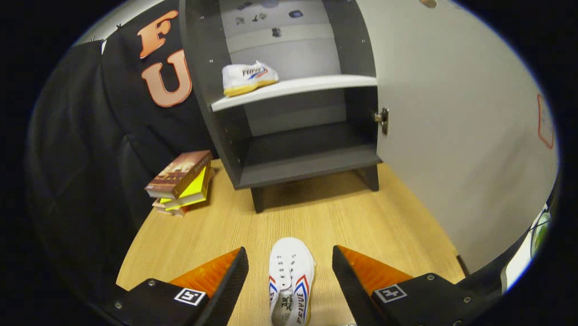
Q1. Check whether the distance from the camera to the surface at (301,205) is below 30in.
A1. Yep

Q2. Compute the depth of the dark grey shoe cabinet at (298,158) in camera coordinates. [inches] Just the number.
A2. 18.1

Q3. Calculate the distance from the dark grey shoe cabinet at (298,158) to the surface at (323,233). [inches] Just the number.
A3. 8.5

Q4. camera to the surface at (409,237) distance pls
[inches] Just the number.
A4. 12.1

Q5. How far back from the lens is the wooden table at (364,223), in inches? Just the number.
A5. 14.9

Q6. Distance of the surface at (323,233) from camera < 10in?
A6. Nope

